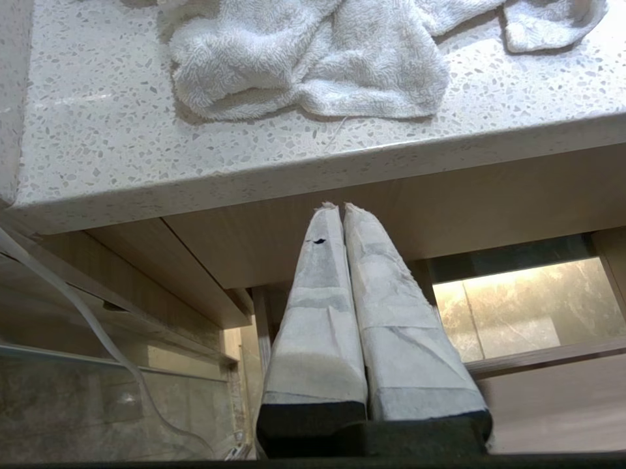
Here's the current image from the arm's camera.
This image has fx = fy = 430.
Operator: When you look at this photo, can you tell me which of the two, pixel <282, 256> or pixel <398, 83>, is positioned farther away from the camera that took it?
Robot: Pixel <282, 256>.
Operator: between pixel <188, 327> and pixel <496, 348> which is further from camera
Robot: Pixel <496, 348>.
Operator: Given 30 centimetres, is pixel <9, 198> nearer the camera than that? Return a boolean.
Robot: True
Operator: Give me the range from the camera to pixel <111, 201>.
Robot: 22.4 centimetres.
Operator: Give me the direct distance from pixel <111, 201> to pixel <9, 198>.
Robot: 4.8 centimetres.
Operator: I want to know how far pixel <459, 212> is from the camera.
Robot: 42.0 centimetres.
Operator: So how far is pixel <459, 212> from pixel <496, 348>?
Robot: 71.9 centimetres.
